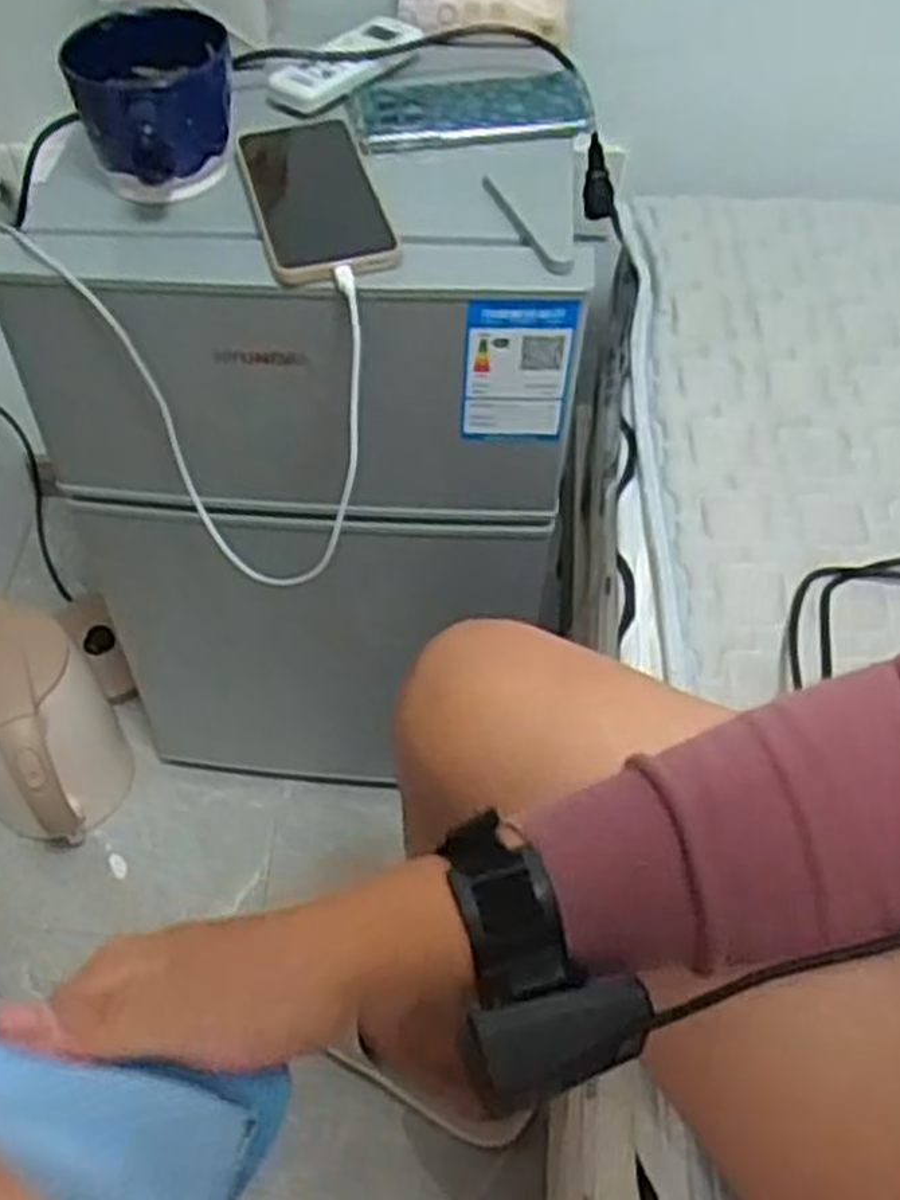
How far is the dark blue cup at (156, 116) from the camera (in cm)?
66.5
